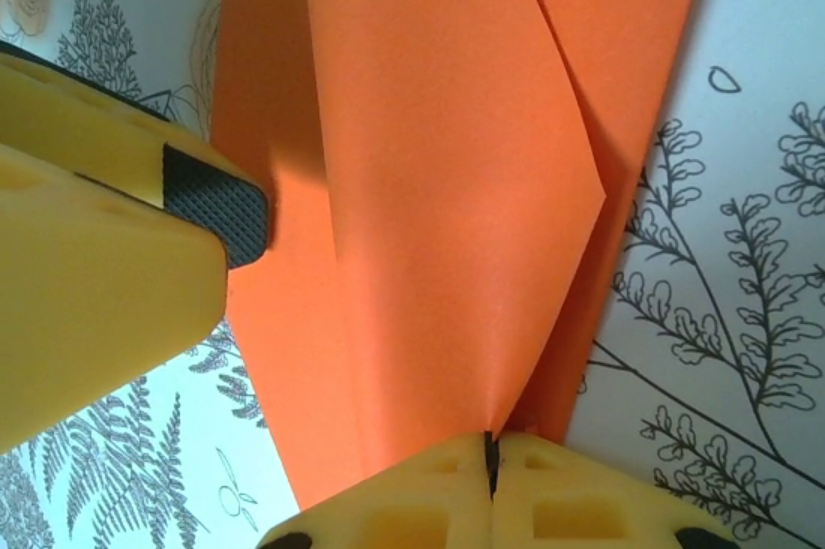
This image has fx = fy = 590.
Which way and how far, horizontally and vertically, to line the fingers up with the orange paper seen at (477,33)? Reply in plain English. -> 2 mm to the left and 63 mm up should do it.
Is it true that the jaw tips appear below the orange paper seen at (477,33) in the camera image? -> Yes.
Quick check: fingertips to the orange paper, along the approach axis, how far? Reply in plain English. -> I'd say 16 mm.
